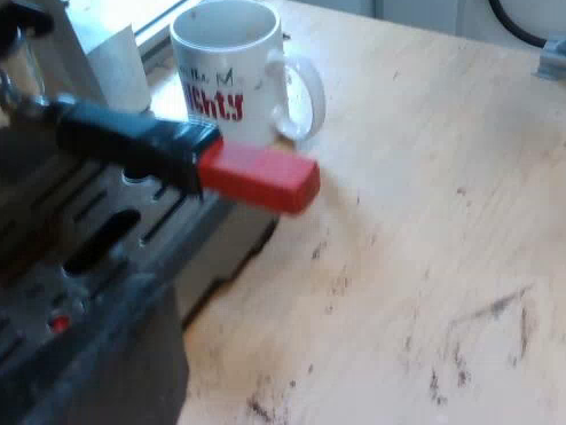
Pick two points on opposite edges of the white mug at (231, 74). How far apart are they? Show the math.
Real span ≈ 9.7 cm
Opposite edges: (183, 86), (304, 58)
Apparent span = √((304 - 183)² + (86 - 58)²) = 124 px
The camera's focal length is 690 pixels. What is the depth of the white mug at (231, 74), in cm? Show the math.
Depth = focal length · real span / apparent span = 690 · 9.7 / 124 = 54.0 cm
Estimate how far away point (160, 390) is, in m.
0.110
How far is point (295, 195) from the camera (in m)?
0.269
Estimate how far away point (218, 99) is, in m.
0.517
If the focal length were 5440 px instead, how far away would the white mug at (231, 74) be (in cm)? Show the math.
Depth = focal length · real span / apparent span = 5440 · 9.7 / 124 = 425.5 cm
